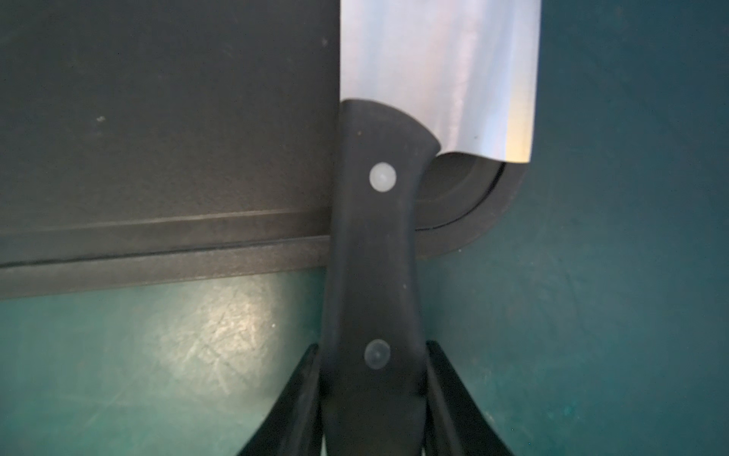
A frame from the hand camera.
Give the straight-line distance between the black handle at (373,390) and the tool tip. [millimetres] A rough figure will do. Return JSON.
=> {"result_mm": 19}
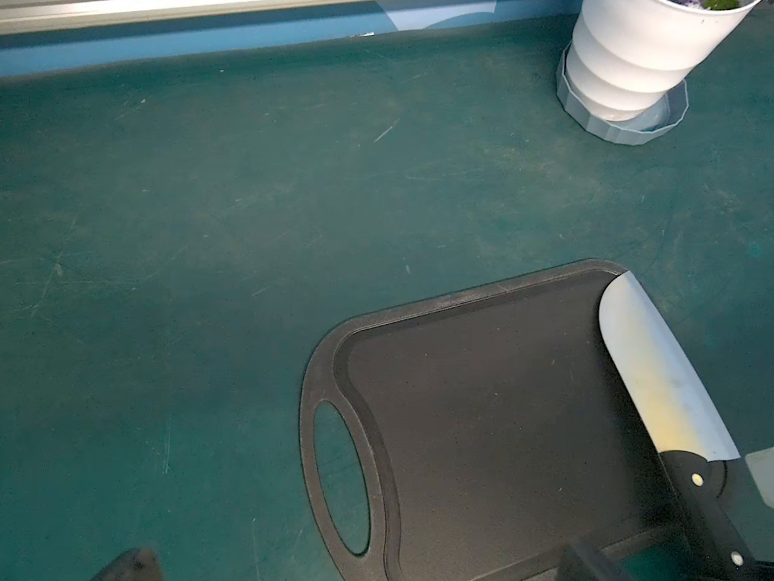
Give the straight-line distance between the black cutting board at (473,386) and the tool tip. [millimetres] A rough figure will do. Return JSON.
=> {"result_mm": 230}
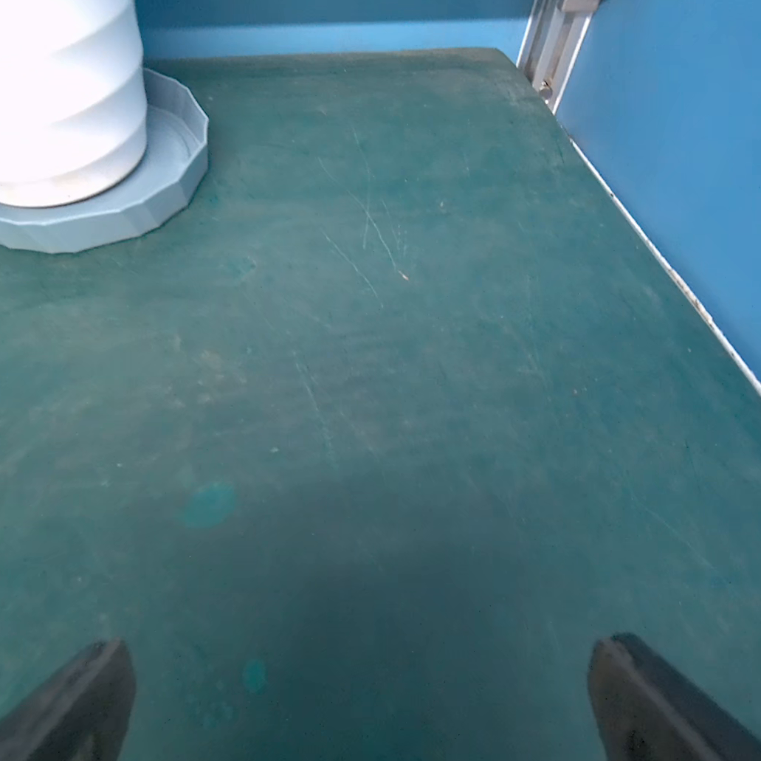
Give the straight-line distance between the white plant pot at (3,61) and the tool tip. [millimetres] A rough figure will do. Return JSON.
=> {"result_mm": 225}
